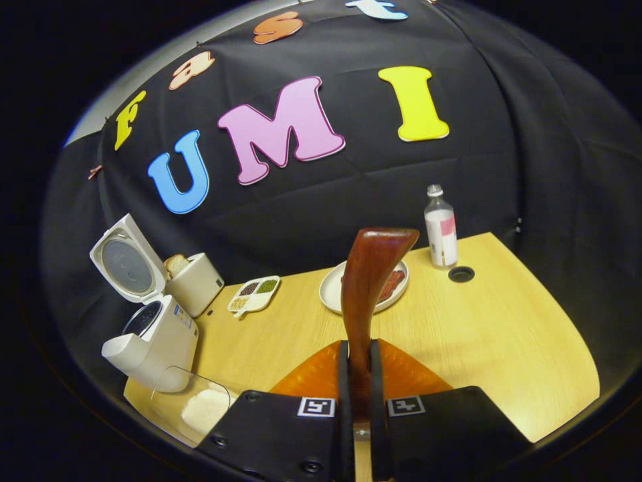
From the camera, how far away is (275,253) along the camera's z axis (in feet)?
2.45

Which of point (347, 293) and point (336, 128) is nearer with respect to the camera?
point (347, 293)

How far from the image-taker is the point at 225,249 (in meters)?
0.79

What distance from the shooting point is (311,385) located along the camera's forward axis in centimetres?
8.0

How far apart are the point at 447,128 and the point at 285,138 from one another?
46.9 centimetres

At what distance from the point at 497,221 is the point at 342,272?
0.55 meters

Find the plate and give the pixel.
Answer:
(336, 291)

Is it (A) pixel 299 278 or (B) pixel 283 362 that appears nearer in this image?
(B) pixel 283 362

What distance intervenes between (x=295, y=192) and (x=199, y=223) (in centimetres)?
44.1

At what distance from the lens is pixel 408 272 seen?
0.42 metres

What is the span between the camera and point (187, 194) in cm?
70.5

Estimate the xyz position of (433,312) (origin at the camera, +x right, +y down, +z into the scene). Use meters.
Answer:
(0.180, 0.134, 0.298)

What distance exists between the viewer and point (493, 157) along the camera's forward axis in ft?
1.46

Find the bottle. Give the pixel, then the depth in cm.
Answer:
(441, 229), 34.6 cm

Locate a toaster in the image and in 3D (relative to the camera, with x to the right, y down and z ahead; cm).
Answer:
(196, 281), at (-44.1, 15.2, 64.2)

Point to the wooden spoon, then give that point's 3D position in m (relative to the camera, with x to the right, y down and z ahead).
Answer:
(366,288), at (0.020, 0.024, 0.092)

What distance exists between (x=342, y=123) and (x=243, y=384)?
0.73 metres

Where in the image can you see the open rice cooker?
(156, 341)

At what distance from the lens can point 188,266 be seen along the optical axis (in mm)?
637

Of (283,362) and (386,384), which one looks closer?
(386,384)

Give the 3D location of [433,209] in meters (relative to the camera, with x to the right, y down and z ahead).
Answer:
(0.202, -0.066, 0.349)

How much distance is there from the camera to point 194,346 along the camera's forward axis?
1.341ft

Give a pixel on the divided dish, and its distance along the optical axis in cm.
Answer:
[254, 293], 59.7 cm
